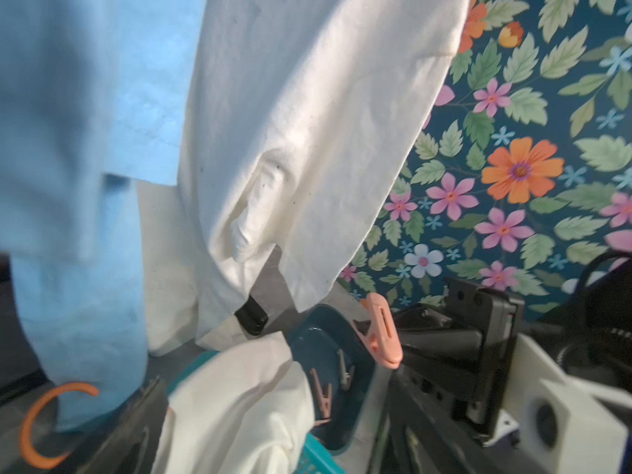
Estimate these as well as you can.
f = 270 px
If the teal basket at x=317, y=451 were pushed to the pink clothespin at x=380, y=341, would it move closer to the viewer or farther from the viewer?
Closer.
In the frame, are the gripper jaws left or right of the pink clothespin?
Left.
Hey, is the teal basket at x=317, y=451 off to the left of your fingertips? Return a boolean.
False
